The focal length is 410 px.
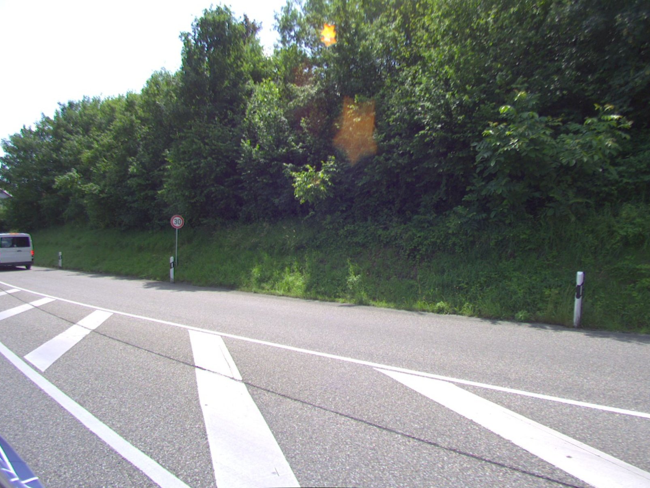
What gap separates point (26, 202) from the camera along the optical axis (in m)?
40.7

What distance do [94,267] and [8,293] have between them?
34.9 ft

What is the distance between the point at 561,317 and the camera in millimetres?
8274

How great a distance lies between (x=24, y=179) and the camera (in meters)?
38.4

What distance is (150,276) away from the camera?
19429 millimetres

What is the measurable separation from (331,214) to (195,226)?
406 inches

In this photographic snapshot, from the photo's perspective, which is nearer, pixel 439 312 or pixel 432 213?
pixel 439 312

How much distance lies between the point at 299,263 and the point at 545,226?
7.67 m

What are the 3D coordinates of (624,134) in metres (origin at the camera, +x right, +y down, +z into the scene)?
(6.36, -2.25, 8.70)

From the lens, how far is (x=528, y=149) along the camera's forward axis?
9.46 metres

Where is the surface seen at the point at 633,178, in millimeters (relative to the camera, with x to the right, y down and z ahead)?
(7143, -1470, 9514)

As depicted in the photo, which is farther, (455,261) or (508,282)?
(455,261)

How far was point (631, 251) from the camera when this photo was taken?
8.91 m

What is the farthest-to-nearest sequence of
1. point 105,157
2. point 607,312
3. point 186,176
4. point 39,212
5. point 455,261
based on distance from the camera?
point 39,212, point 105,157, point 186,176, point 455,261, point 607,312

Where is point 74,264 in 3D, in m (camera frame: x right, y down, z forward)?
(-16.86, 1.34, 27.02)

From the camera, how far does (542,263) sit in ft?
32.0

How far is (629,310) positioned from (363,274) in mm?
6377

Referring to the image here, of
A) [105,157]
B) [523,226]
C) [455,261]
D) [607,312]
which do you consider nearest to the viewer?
[607,312]

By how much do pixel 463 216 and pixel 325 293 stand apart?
465cm

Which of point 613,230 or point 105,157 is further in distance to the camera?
point 105,157

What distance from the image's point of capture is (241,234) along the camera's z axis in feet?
59.0

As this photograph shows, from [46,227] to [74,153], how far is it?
11122 millimetres

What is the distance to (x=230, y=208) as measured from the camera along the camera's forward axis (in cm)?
1916
